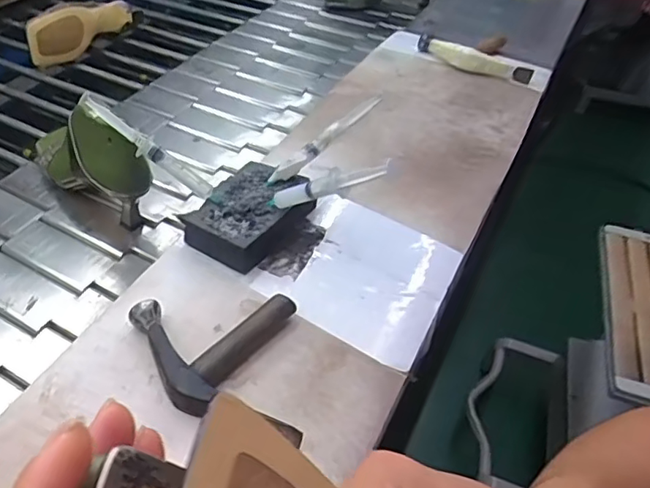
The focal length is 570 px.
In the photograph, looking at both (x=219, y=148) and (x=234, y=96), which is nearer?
(x=219, y=148)

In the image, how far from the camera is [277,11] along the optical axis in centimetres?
116.3

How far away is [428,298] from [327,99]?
35.6 cm

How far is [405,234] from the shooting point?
2.001ft

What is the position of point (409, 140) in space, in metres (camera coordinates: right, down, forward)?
(0.098, -0.127, 0.738)

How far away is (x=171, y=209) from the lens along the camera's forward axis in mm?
681

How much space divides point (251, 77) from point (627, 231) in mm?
704

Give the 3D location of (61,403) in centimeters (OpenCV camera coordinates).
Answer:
(-19.9, 12.1, 39.6)

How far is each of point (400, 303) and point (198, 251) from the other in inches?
7.77

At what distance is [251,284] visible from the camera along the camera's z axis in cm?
52.2

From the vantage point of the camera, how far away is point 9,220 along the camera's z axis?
0.611 m

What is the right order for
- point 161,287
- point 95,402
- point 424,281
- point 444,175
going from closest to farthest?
point 95,402, point 161,287, point 424,281, point 444,175

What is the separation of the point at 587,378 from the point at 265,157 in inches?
32.01

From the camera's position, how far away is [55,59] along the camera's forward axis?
886 mm

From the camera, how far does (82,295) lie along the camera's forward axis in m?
0.555

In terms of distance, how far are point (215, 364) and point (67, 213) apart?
14.20 inches

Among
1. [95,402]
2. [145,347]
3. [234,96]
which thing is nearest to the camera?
[95,402]

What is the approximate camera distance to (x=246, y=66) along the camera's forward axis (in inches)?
38.17

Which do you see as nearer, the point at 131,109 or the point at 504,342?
the point at 131,109

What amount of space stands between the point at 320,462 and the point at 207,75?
71.7 cm

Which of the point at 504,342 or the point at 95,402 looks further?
the point at 504,342

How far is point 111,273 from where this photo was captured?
583 millimetres

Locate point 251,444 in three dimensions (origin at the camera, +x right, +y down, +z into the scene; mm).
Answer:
(-21, 57, 158)
